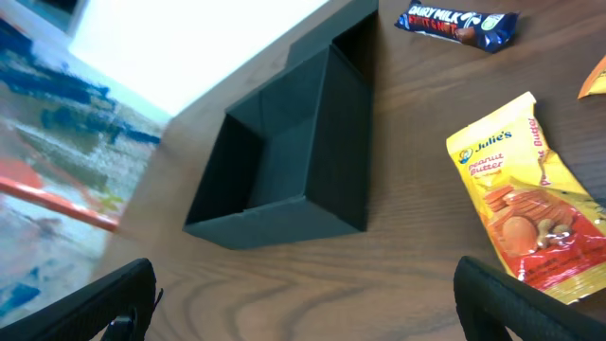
**Question:** Does this frame include the container? (yes/no)
**Answer:** yes

